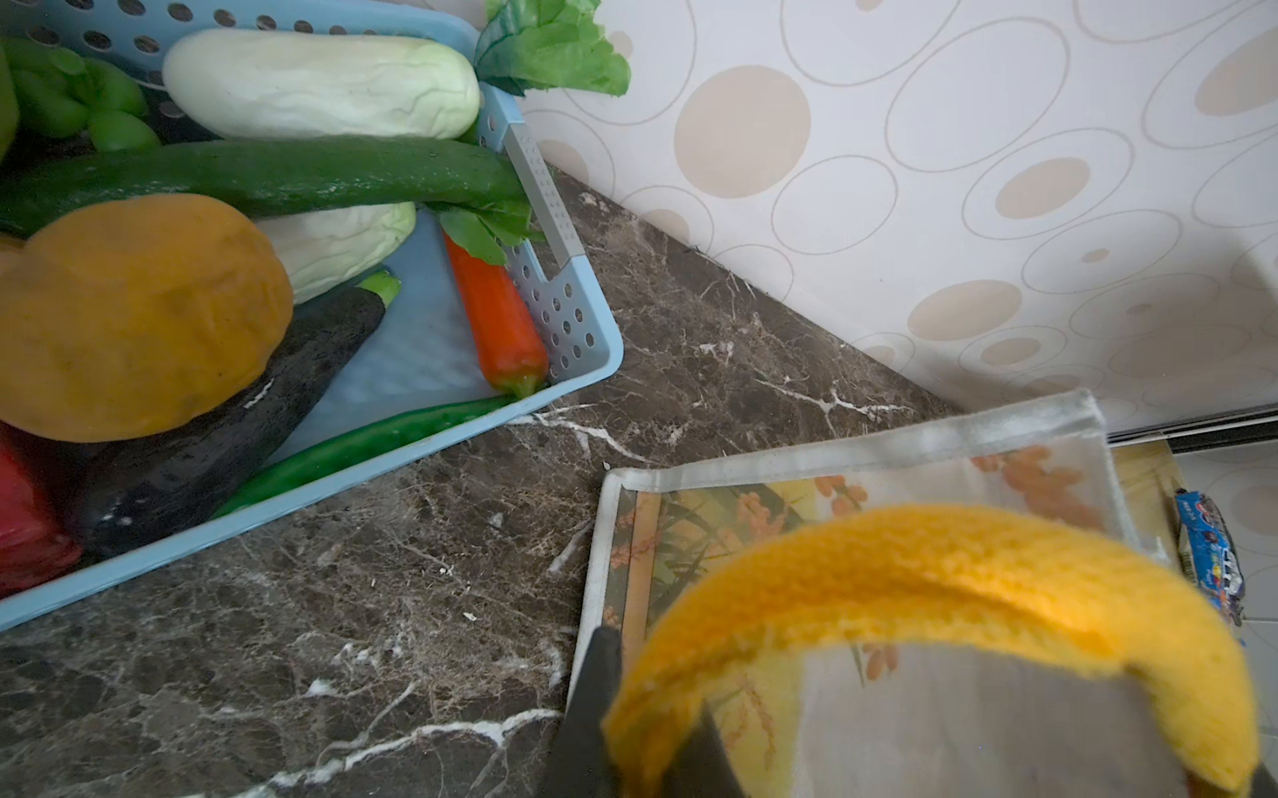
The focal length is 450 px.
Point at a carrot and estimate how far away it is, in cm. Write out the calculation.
Pixel: (508, 342)
Opposite edges: (470, 323), (521, 300)
Apparent span = sqrt((521 - 470)^2 + (323 - 300)^2) = 56 px
Actual span: about 3.2 cm
Distance from the camera = focal length * actual span / apparent span = 450 * 3.2 / 56 = 25.7 cm
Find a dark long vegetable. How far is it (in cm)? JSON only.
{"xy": [361, 439], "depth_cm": 22.9}
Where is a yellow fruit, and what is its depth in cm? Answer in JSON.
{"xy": [144, 294], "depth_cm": 13.7}
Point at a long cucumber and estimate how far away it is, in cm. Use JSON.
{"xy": [273, 178], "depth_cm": 18.6}
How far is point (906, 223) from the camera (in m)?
0.408
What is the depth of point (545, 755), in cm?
24.7
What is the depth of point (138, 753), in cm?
17.4
